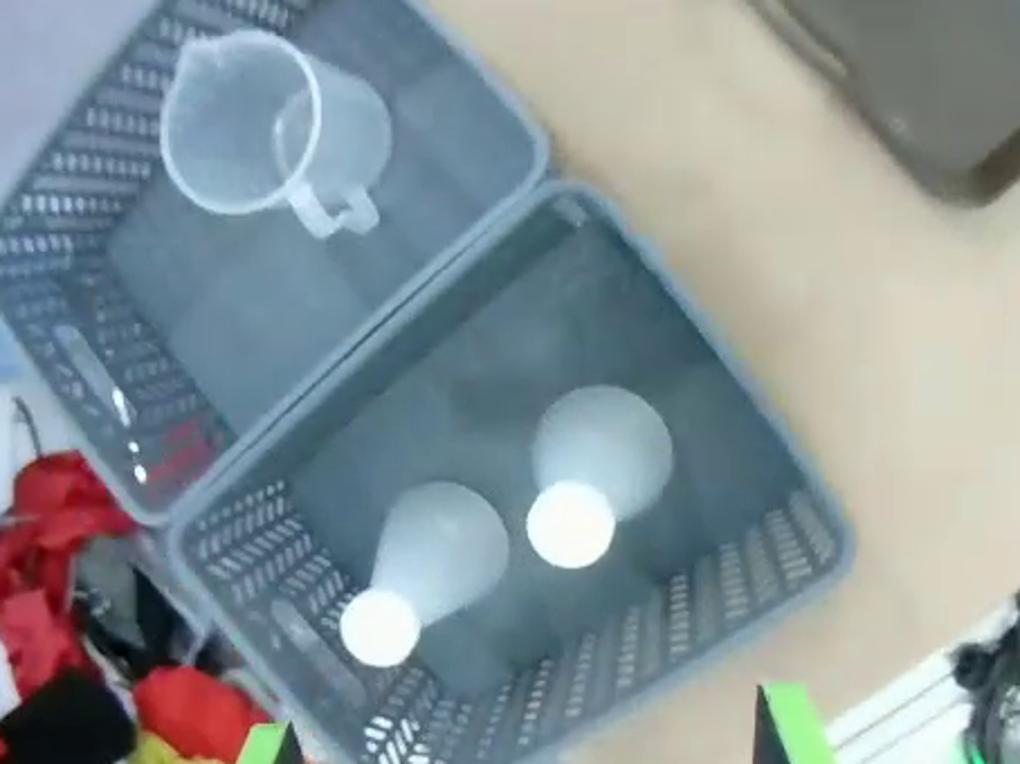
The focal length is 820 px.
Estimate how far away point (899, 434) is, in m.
0.438
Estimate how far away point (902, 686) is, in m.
0.608
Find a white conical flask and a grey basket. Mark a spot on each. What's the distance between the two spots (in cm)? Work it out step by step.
White conical flask: pixel (443, 547), depth: about 45.9 cm
Grey basket: pixel (560, 304), depth: about 46.7 cm
Difference in the image plane: about 15.7 cm
Depth difference = 46.7 - 45.9 = 0.8 cm
Straight-line distance = sqrt(difference in the image plane^2 + depth difference^2) = sqrt(15.7^2 + 0.8^2) = 15.7 cm
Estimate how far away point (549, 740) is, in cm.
41.5
